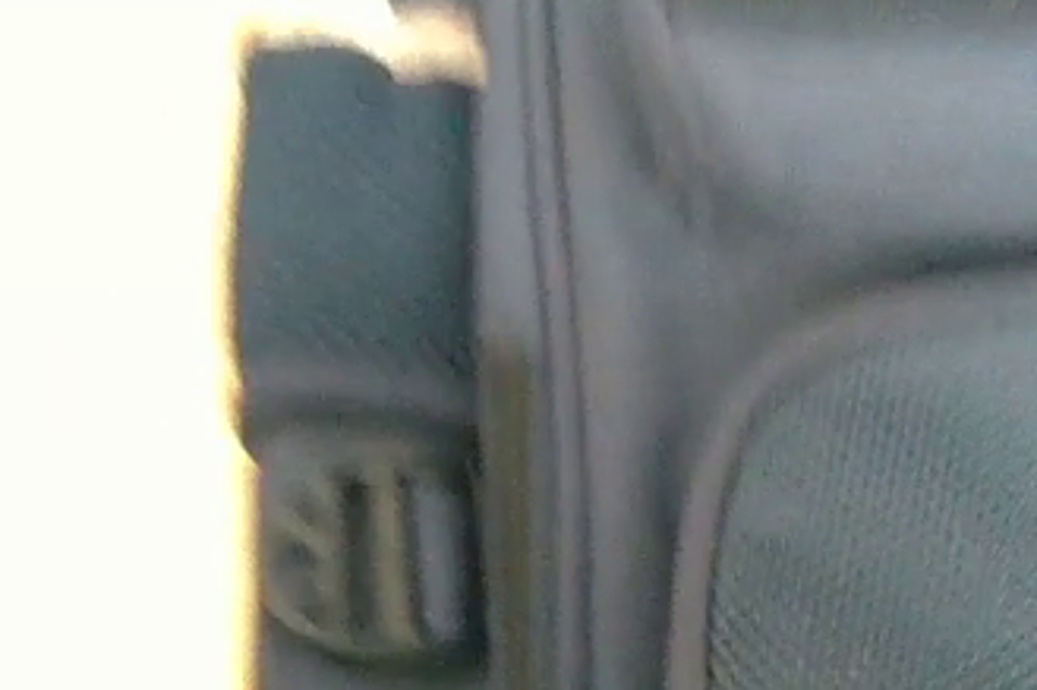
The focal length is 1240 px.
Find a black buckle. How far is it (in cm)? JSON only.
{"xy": [370, 540], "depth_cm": 18.1}
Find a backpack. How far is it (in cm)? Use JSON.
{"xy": [903, 420], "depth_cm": 15.3}
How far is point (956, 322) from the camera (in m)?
0.157
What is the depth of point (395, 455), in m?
0.184
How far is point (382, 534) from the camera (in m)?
0.181
